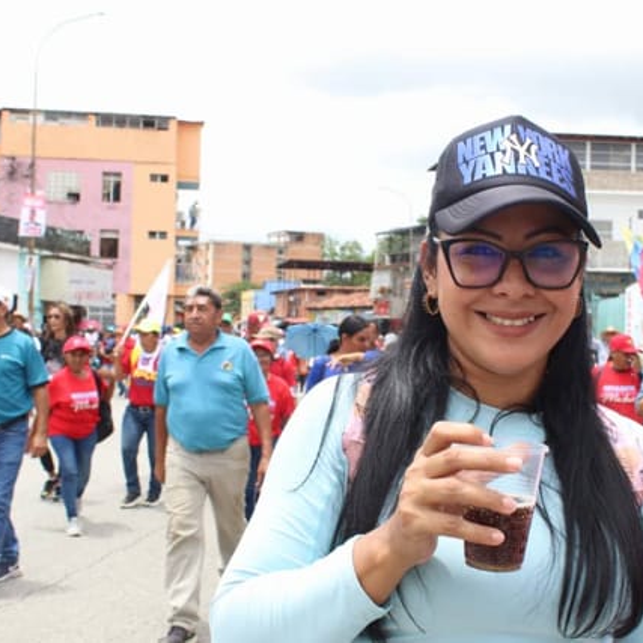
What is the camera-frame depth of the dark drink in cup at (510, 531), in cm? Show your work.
Opposite edges: (464, 543), (527, 543)
True size parallel to the image plane ≈ 9.2 cm
Apparent size = 527 − 464 = 63 px
Focal length ≈ 940 px
Distance from the camera = focal length × true size / apparent size = 940 × 9.2 / 63 = 137.3 cm
